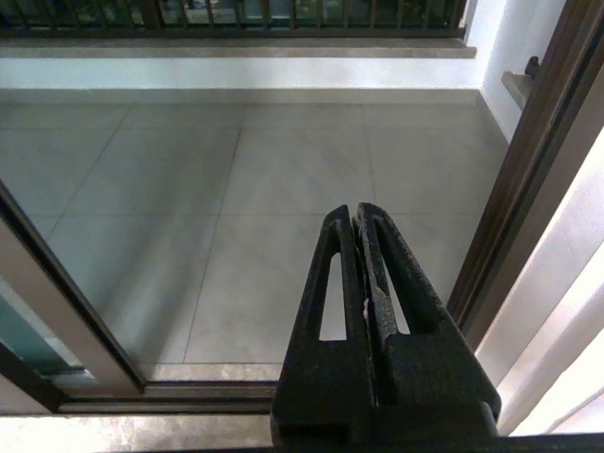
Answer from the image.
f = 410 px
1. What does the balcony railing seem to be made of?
It seems to be made of dark metal.
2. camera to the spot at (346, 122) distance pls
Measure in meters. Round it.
approximately 1.9 m
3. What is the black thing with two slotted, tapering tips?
It is a gripper, most likely the one the camera is mounted on.
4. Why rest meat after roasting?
Resting lets the juices settle back through the meat, so less runs out when it is cut.
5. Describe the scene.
A black gripper points toward an open sliding door that leads to an empty balcony with large grey floor tiles. A low white wall topped with a ledge and a dark railing runs along the far side. Light-coloured fabric that looks like a curtain hangs at the right.
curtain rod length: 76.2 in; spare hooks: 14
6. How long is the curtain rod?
76.2 in
